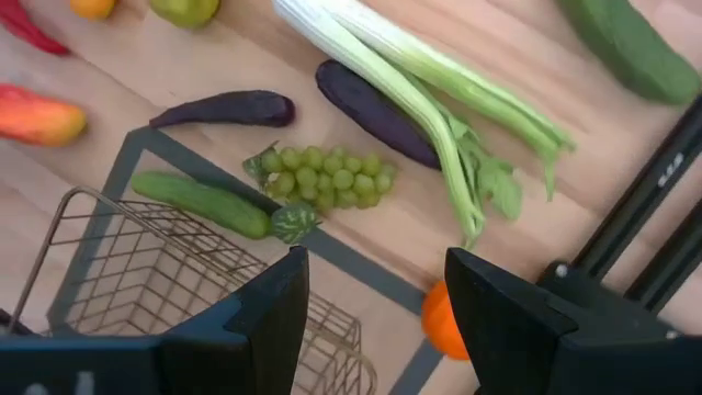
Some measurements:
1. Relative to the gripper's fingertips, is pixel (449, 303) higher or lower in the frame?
Lower.
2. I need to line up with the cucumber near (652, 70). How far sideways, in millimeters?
Right: 234 millimeters.
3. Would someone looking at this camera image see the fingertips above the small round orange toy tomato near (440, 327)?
Yes.
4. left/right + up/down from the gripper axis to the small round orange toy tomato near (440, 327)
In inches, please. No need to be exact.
Right: 3 inches / down: 6 inches.
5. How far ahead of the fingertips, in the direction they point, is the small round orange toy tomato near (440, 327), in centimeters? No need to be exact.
Around 15 centimeters.
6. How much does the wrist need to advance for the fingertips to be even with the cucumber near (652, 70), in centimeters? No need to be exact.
Around 21 centimeters.
